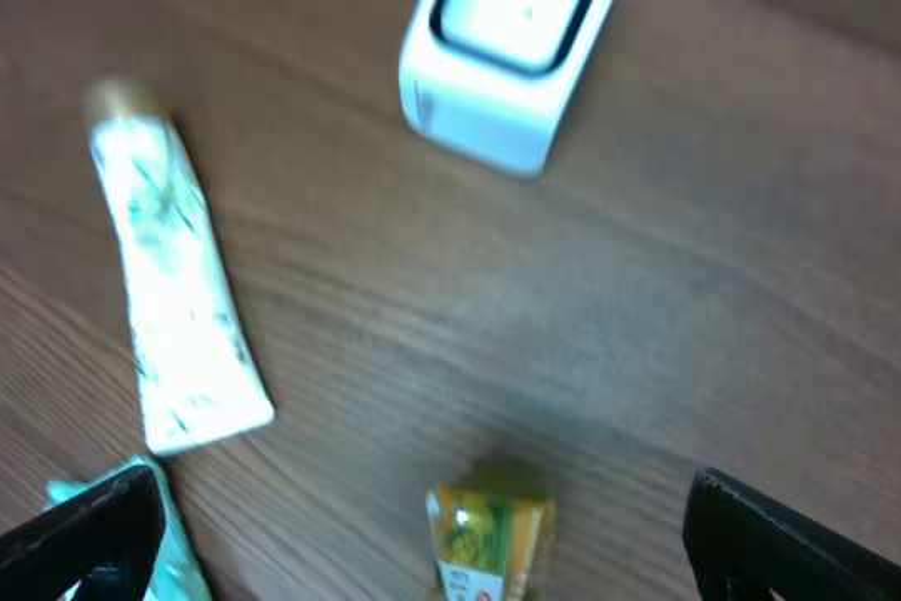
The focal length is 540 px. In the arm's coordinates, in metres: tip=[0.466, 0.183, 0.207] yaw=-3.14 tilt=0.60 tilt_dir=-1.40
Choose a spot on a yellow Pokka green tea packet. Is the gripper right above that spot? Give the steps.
Yellow Pokka green tea packet: at (494, 510)
Going straight down, the gripper lands at: (465, 420)
Offset right in the image ≈ 0.013 m
Offset up in the image ≈ -0.017 m
Image right, in the arm's axes = (cos(yaw), sin(yaw)) = (cos(-3.14), sin(-3.14)) = (-1.000, -0.002)
Image up, in the arm's axes = (-sin(yaw), cos(yaw)) = (0.002, -1.000)
Move = offset right * image right + offset up * image up = 0.013 * (-1.000, -0.002) + (-0.017) * (0.002, -1.000) = (-0.013, 0.017) m
New position = tip + move = (0.466, 0.183) + (-0.013, 0.017) = (0.453, 0.200) m
Distance to move = sqrt((-0.013)^2 + 0.017^2) = 0.021 m
Lined up (within 0.02 m)? 0.021 >= 0.02, so no
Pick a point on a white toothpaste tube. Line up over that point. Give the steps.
White toothpaste tube: at (204, 401)
Going straight down, the gripper lands at: (465, 420)
Offset right in the image ≈ -0.147 m
Offset up in the image ≈ 0.009 m
Image right, in the arm's axes = (cos(yaw), sin(yaw)) = (cos(-3.14), sin(-3.14)) = (-1.000, -0.002)
Image up, in the arm's axes = (-sin(yaw), cos(yaw)) = (0.002, -1.000)
Move = offset right * image right + offset up * image up = -0.147 * (-1.000, -0.002) + 0.009 * (0.002, -1.000) = (0.147, -0.009) m
New position = tip + move = (0.466, 0.183) + (0.147, -0.009) = (0.613, 0.174) m
Distance to move = sqrt(0.147^2 + (-0.009)^2) = 0.147 m
Lined up before moving (within 0.02 m)? 0.147 >= 0.02, so no
